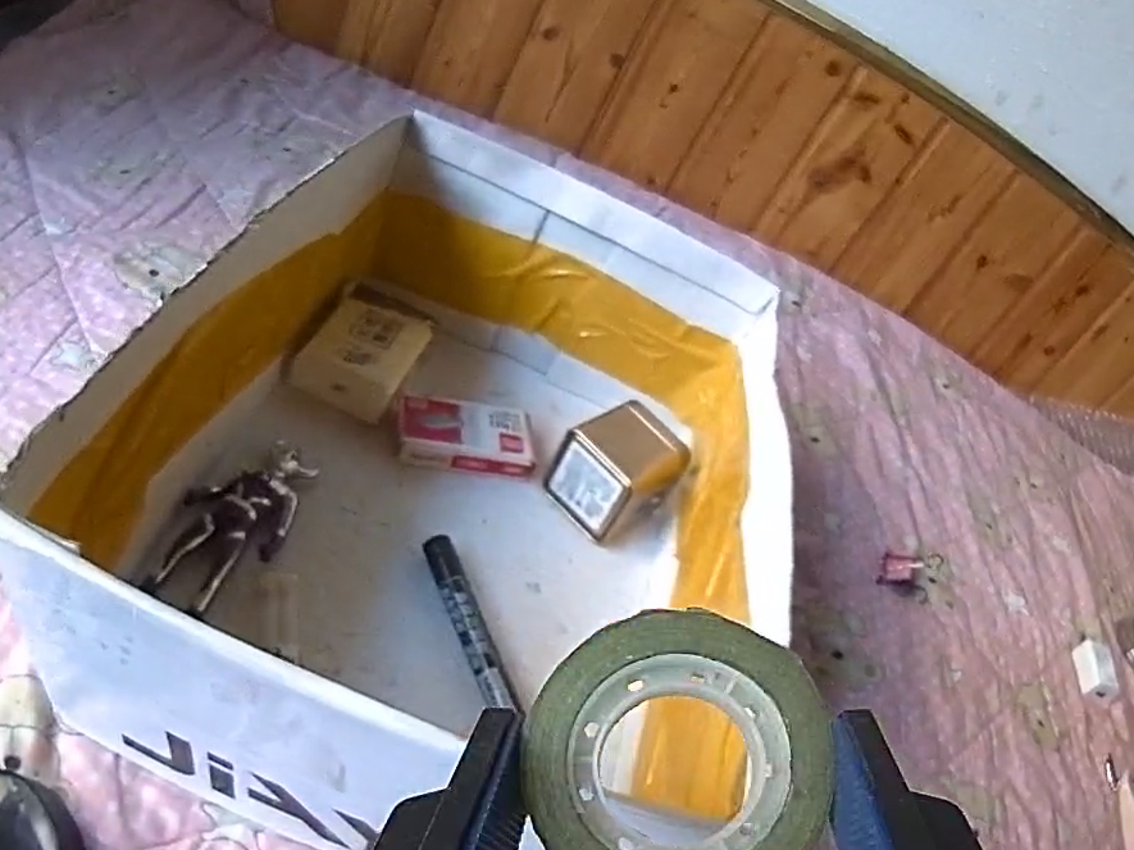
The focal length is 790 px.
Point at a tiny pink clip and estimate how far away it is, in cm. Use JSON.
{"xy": [901, 567], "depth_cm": 50.1}
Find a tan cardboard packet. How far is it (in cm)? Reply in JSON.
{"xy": [363, 349], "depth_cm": 36.7}
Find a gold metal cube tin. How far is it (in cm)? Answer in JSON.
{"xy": [619, 471], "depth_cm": 37.2}
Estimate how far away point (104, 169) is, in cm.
38.9
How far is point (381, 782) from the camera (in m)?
0.190
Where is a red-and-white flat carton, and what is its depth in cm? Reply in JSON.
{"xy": [468, 432], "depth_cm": 38.3}
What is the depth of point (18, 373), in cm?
28.3
